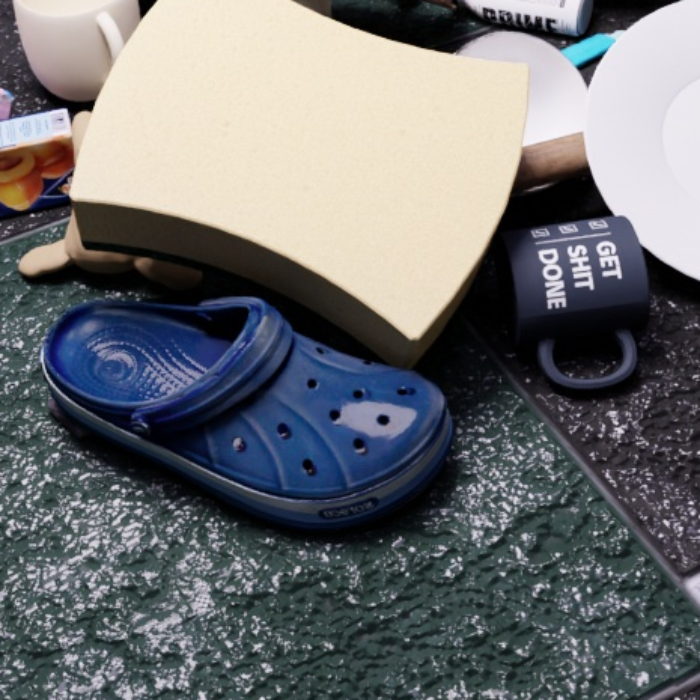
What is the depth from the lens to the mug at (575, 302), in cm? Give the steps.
Edges: (578, 220), (578, 391)
Actual span parallel to the image plane ≈ 10.4 cm
Apparent span = 391 - 220 = 171 px
Focal length ≈ 1380 px
Distance = focal length * actual span / apparent span = 1380 * 10.4 / 171 = 83.9 cm
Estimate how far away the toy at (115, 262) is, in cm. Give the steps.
Edges: (18, 272), (201, 272)
Actual span parallel to the image plane ≈ 12.6 cm
Apparent span = 201 - 18 = 183 px
Distance = focal length * actual span / apparent span = 1380 * 12.6 / 183 = 95.0 cm
